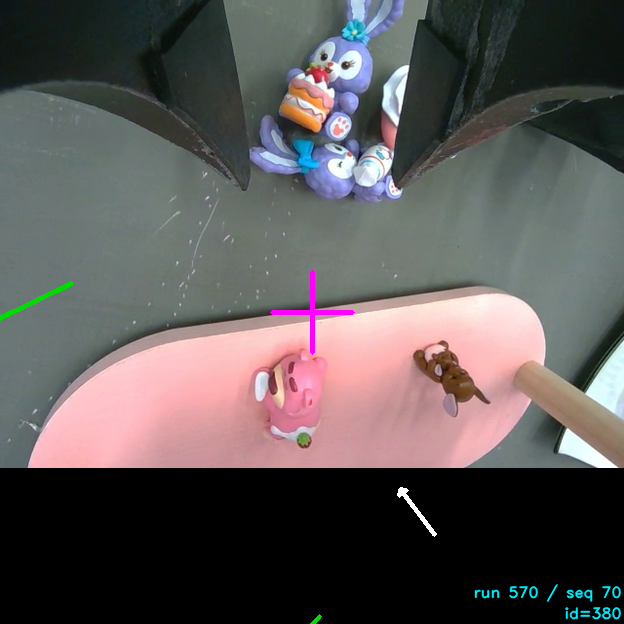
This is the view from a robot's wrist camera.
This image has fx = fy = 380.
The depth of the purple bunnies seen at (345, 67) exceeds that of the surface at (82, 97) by 13.3 cm.
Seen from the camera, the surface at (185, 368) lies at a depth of 22.3 cm.
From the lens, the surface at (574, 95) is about 6.5 cm away.
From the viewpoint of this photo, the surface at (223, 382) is 23.4 cm away.
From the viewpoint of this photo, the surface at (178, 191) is 22.2 cm away.
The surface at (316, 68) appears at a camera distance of 20.0 cm.
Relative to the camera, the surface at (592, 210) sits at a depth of 35.5 cm.
